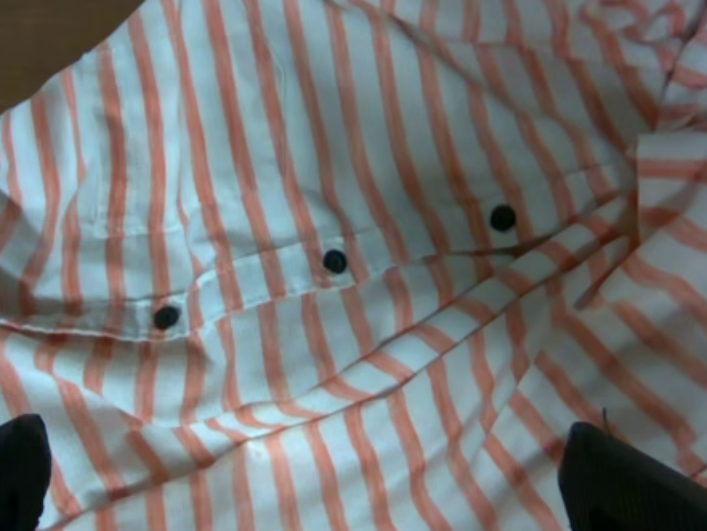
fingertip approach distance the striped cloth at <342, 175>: 0.202 metres
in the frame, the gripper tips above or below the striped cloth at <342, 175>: Below
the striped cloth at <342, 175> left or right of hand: Right
